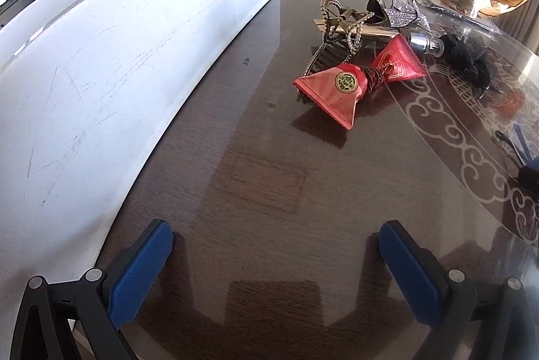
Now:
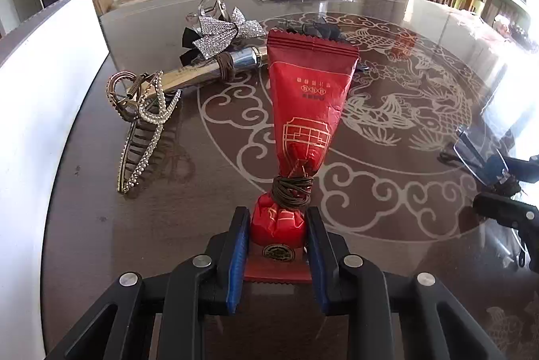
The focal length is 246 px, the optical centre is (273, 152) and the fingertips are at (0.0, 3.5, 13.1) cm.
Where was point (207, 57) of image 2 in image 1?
[392, 25]
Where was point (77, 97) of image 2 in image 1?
[252, 8]
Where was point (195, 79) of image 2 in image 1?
[378, 36]
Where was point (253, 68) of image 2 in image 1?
[420, 52]
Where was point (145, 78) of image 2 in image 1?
[353, 13]
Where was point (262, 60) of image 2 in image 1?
[429, 49]
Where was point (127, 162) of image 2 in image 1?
[310, 70]
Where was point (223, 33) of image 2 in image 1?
[406, 13]
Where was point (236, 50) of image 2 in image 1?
[412, 31]
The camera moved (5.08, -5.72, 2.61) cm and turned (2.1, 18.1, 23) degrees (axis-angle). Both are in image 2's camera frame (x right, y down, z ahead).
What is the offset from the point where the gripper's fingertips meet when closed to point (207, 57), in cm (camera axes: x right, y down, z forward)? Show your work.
Same point in image 1: (392, 25)
Lens distortion: too large to triangulate
Depth ≈ 19.2 cm
Right of the camera ≈ -5.6 cm
Down from the camera ≈ -8.0 cm
From the fingertips = (right, down, depth) - fingertips = (-5.6, -8.0, 19.2) - (0.0, 3.5, 13.1) = (-5.6, -11.5, 6.1) cm
If I closed now, would that point be between the fingertips? no
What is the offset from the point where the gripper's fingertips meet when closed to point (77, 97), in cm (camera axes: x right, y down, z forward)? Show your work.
Same point in image 1: (252, 8)
Lens distortion: large, but it mostly cancels out here
With the camera's turn undone = (252, 8) rotated by (-2.1, -18.1, -23) degrees = (111, 41)
Parallax in y = 41 - 97 = -56 px
Pixels from centre = 41 - 152 = -111 px
Depth = (focal length · move down - pixels from centre · move ahead) / parallax = (246 · (-5.72) - (-111) · 2.61) / (-56) = (-1407.12 - (-289.71)) / (-56) = -1117.41 / (-56) = 20.0 cm
Right of the camera ≈ -21.4 cm
Down from the camera ≈ -5.9 cm
From the fingertips = (right, down, depth) - fingertips = (-21.4, -5.9, 20.0) - (0.0, 3.5, 13.1) = (-21.4, -9.4, 6.9) cm
If I closed now, would that point be between the fingertips? no
